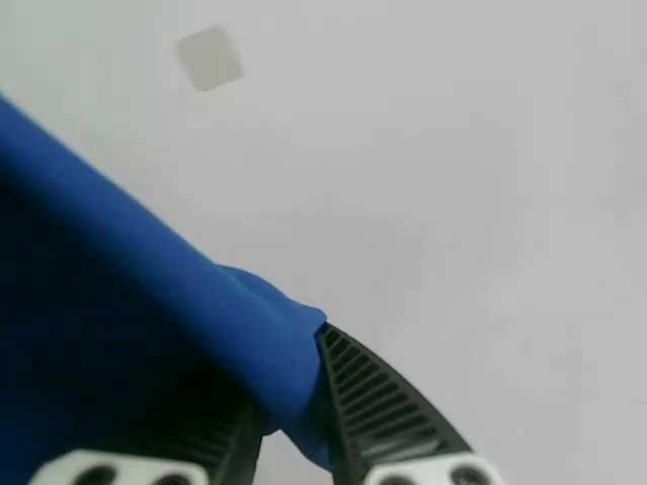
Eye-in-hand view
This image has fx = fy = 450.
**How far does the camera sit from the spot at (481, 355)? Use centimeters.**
37 cm

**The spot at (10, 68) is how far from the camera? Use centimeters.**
34 cm

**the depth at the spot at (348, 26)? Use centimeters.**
35 cm

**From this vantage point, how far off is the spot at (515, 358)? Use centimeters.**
37 cm

